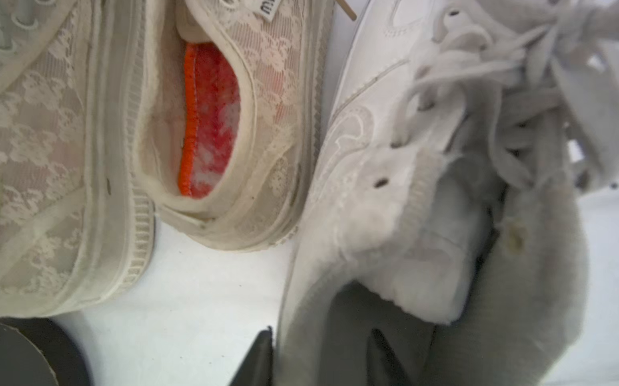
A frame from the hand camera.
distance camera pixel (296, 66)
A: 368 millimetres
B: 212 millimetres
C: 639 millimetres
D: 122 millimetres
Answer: D
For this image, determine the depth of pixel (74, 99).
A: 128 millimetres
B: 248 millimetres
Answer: A
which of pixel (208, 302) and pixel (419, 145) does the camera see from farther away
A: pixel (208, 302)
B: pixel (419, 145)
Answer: A
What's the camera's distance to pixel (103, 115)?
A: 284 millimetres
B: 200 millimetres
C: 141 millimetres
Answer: C
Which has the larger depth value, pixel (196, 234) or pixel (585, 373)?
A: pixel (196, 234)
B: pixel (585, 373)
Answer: B
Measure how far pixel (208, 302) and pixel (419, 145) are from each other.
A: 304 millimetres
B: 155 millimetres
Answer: B
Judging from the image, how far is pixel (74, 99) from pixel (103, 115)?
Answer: 14 millimetres
